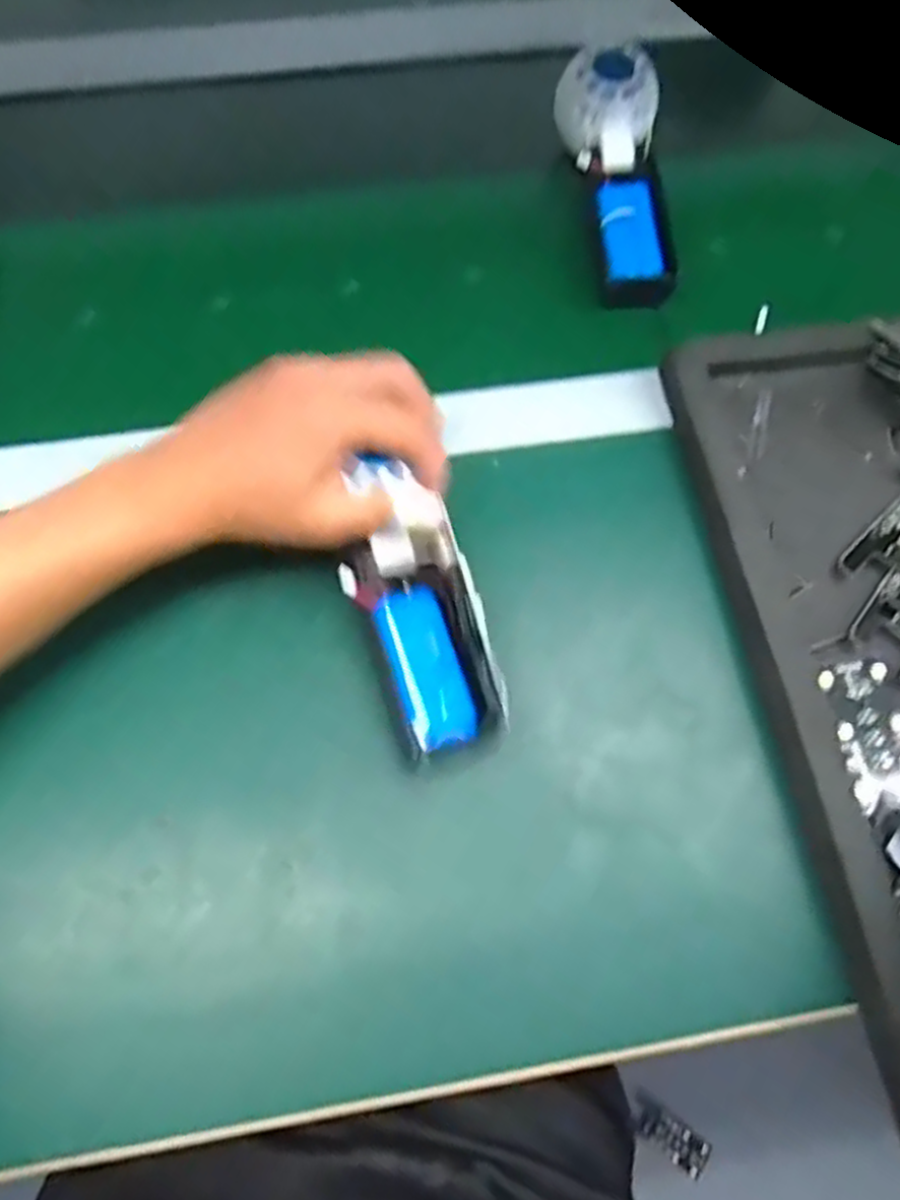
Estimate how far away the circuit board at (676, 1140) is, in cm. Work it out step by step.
Opposite edges: (633, 1106), (707, 1164)
Physical size ≈ 11.2 cm
Size in pixels = √((707 - 633)² + (1164 - 1106)²) = 94 px
Focal length ≈ 780 px
Depth = focal length × physical size / size in pixels = 780 × 11.2 / 94 = 92.9 cm
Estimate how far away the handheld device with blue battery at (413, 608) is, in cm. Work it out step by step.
Opposite edges: (356, 456), (472, 744)
Physical size ≈ 14.4 cm
Size in pixels = √((472 - 356)² + (744 - 456)²) = 310 px
Depth = focal length × physical size / size in pixels = 780 × 14.4 / 310 = 36.2 cm
